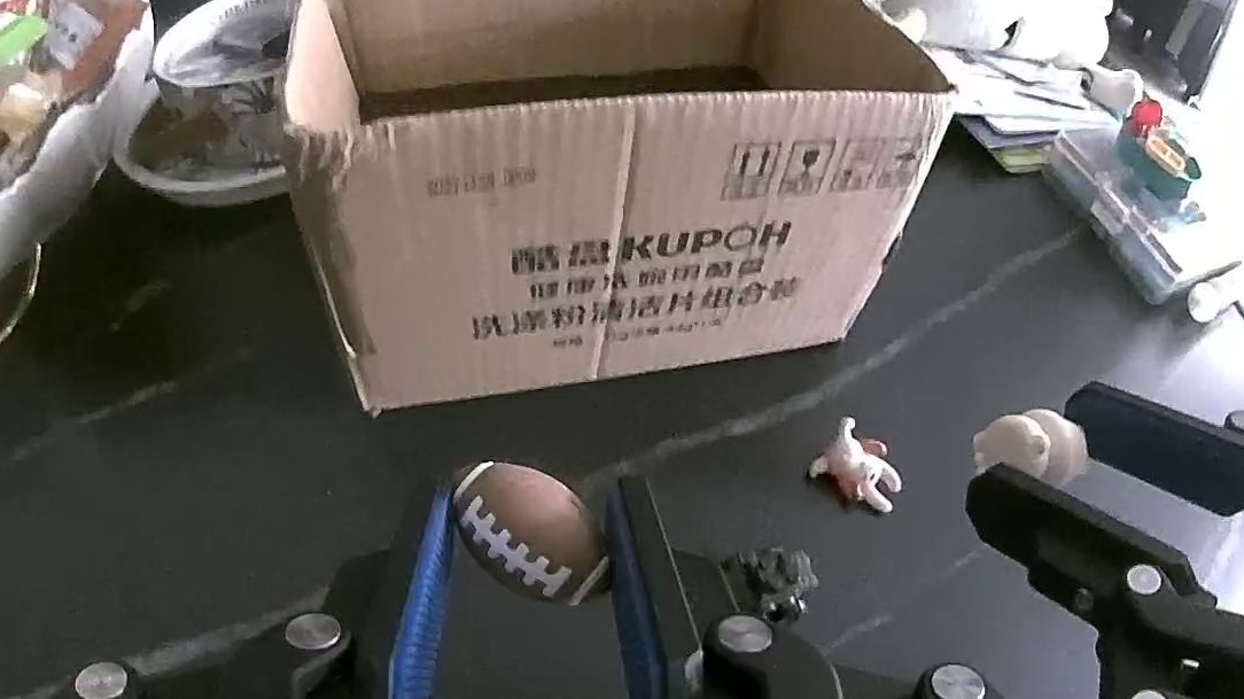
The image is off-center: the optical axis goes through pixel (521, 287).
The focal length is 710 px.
**What are the camera-frame x, y, z coordinates of the pink figurine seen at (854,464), in cm? The axes are x forward, y left, z up.**
(26.9, -13.7, -6.1)

**Could you estimate the x, y, z coordinates of the small brown toy football relative to the camera? I'd like them in cm, and the axes are x forward, y left, z up.**
(10.8, 0.0, -3.4)

